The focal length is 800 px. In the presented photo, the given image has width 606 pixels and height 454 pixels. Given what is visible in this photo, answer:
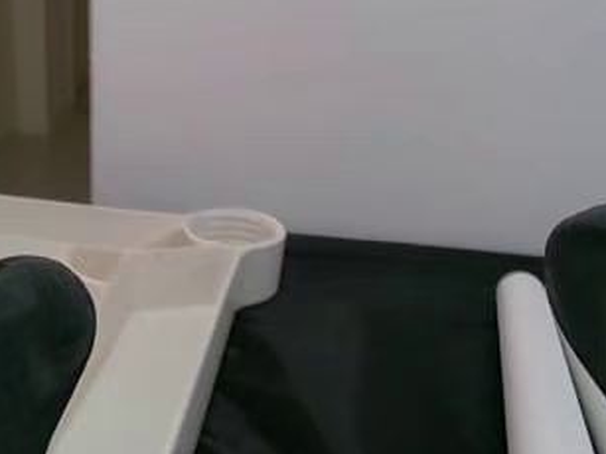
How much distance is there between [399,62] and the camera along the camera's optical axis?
505mm

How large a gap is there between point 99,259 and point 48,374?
0.397 meters

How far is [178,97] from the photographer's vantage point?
51.4cm

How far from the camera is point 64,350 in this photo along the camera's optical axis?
3.55 inches

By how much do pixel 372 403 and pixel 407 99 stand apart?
19.4cm

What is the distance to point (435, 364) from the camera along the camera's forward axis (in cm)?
47.7

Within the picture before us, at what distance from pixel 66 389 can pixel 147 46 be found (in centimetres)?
44.5

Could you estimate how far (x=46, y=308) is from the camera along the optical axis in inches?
3.40

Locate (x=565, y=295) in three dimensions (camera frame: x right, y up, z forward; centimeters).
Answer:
(3.2, -0.8, 10.1)

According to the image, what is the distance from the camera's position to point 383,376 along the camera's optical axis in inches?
17.88

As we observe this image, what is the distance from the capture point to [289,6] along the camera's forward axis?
0.499 meters

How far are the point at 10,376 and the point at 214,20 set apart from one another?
45.2 cm

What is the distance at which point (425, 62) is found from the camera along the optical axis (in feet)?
1.656

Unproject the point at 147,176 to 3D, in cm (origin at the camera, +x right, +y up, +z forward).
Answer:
(-10.3, 3.3, 52.3)

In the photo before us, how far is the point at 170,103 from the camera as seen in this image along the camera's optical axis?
0.515 meters

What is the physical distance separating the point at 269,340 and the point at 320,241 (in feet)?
0.271

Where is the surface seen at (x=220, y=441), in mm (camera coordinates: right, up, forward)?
(-40, -103, 388)

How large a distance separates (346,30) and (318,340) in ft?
0.632
